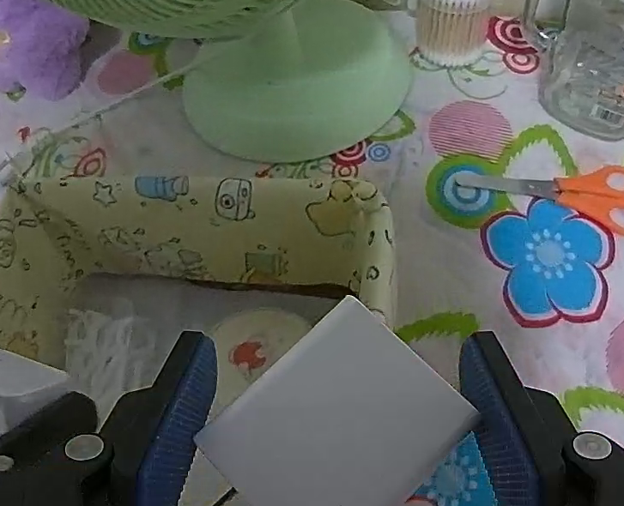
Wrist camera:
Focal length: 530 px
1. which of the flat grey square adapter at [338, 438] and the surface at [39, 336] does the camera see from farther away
I think the surface at [39, 336].
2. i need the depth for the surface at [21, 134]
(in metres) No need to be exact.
Estimated at 0.41 m.
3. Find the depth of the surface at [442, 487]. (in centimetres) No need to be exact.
Close to 24 cm.
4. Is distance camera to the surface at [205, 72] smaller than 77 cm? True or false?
True
